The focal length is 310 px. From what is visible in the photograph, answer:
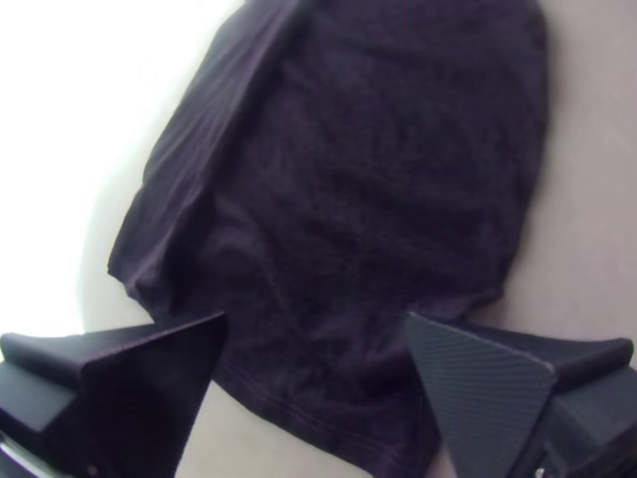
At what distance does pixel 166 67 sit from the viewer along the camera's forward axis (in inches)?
15.99

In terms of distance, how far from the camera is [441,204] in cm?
16.6

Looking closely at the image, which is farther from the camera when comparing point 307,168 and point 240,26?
point 240,26

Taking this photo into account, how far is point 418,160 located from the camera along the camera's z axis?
0.587ft

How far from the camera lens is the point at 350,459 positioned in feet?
0.52

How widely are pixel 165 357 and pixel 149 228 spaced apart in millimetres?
271

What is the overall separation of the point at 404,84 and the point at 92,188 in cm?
56.4

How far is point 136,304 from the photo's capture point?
0.30m

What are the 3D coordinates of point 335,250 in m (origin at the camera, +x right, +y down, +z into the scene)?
(0.011, 0.007, 0.193)

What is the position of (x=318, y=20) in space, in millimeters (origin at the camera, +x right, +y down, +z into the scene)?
(1, -208, 237)

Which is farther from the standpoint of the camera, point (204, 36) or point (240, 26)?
point (204, 36)

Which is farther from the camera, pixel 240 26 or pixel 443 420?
pixel 240 26

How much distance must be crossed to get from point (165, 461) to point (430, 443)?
143mm

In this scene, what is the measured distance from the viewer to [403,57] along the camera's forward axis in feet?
0.65

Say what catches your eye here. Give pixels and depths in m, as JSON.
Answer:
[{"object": "shirt", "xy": [372, 176], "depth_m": 0.192}]

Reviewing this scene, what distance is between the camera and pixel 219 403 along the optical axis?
21.7cm

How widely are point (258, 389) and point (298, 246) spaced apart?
4.27 inches

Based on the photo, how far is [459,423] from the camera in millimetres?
68
